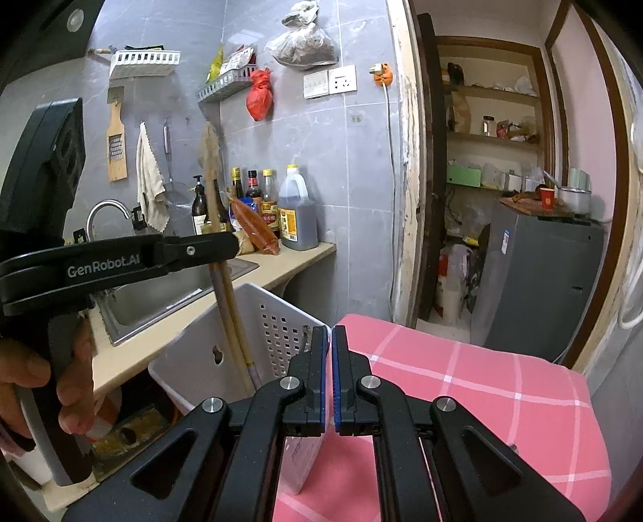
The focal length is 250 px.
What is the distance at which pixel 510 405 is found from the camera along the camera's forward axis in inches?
7.71

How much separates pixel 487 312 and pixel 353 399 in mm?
1253

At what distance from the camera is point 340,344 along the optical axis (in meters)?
0.103

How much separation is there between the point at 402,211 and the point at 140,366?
0.683 m

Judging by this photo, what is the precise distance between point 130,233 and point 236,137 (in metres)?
0.541

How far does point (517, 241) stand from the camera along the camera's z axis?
72.3cm

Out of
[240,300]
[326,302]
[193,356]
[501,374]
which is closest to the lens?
[193,356]

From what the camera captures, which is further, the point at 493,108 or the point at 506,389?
the point at 493,108

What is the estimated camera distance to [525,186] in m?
1.188

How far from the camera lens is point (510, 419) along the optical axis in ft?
0.593

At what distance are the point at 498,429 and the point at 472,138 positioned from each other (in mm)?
1914

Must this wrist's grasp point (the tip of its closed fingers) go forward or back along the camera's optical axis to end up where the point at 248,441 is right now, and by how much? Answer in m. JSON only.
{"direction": "back", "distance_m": 0.079}

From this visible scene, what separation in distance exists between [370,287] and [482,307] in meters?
0.817

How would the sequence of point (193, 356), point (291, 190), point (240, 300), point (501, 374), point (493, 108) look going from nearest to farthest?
point (193, 356)
point (240, 300)
point (501, 374)
point (291, 190)
point (493, 108)

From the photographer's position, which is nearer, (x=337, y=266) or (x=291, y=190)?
(x=291, y=190)

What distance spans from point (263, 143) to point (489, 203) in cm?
156.9

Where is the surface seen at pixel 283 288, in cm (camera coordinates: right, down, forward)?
(-12.8, 6.0, 78.8)

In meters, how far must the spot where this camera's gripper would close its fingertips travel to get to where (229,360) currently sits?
0.099

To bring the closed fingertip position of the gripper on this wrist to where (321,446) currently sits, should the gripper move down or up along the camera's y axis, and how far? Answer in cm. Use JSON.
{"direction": "down", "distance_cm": 15.1}

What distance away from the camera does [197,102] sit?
2.374 feet

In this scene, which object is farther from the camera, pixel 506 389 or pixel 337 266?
pixel 337 266

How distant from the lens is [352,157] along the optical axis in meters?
0.630

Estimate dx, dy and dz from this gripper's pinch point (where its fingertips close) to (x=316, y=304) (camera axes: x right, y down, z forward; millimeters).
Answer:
(-25, 92, 785)

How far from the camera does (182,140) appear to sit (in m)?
0.732

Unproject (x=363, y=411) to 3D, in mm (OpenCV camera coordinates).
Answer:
(13, 44, 68)

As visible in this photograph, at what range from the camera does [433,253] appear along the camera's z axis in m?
1.384

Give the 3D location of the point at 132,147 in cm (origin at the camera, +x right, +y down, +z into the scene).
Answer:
(-64.7, -41.9, 57.4)
